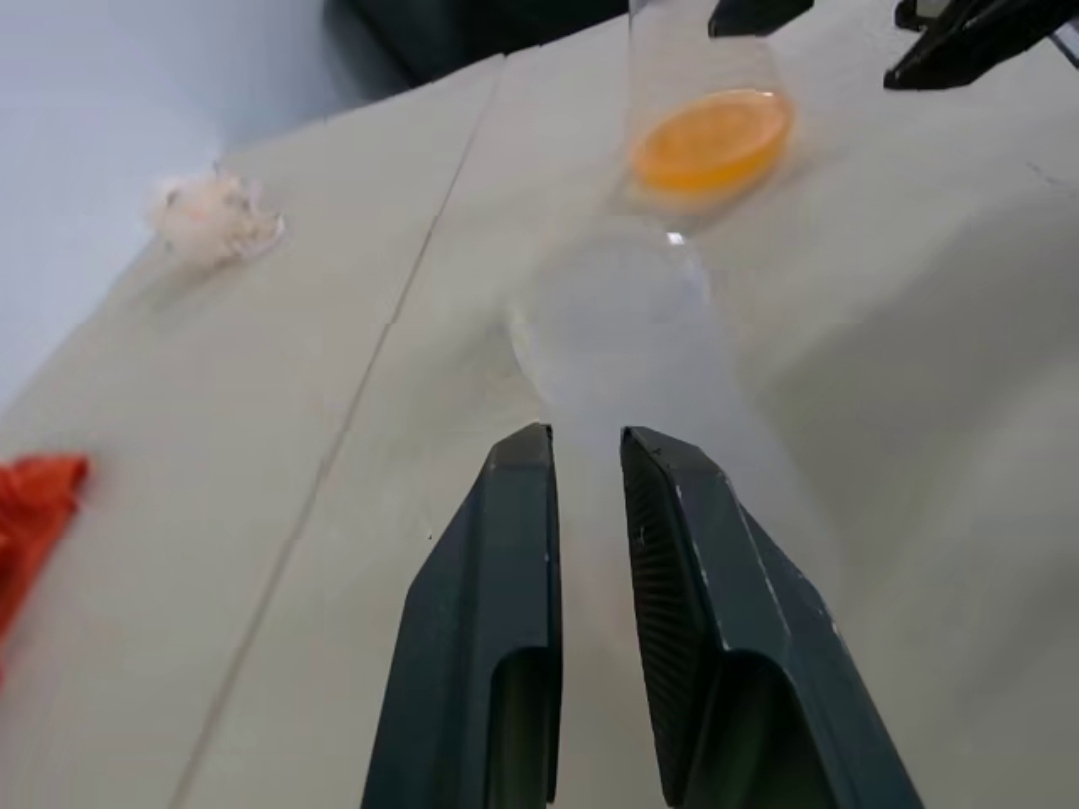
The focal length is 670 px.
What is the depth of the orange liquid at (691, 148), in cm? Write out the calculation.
Actual span ≈ 9.6 cm
Endpoints: (633, 166), (791, 119)
Span in the image = √((791 - 633)² + (166 - 119)²) = 165 px
Depth = focal length · actual span / span in the image = 670 · 9.6 / 165 = 39.0 cm
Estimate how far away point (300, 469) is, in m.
0.368
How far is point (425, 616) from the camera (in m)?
0.063
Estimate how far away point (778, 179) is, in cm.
38.2
